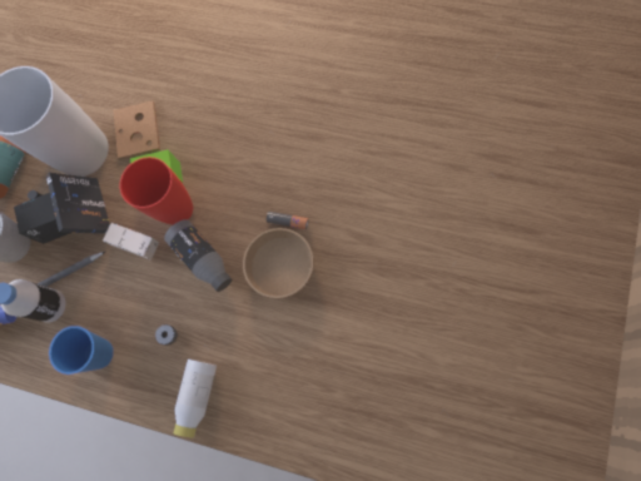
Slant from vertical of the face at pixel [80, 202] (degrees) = 33
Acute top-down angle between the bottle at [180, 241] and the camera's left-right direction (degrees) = 48
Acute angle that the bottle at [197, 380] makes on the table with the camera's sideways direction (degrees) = 78
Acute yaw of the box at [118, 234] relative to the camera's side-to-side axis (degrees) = 21
